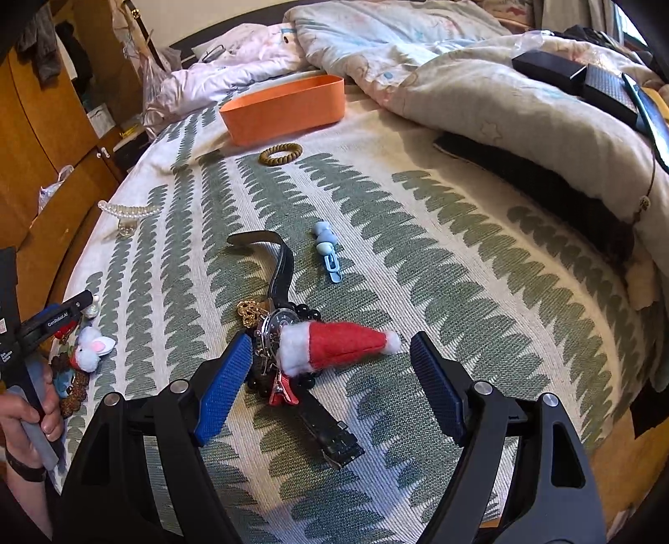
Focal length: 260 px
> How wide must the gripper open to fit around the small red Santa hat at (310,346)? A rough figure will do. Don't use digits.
twenty-two millimetres
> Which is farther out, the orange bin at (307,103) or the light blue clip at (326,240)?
the orange bin
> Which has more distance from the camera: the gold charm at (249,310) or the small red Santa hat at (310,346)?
the gold charm
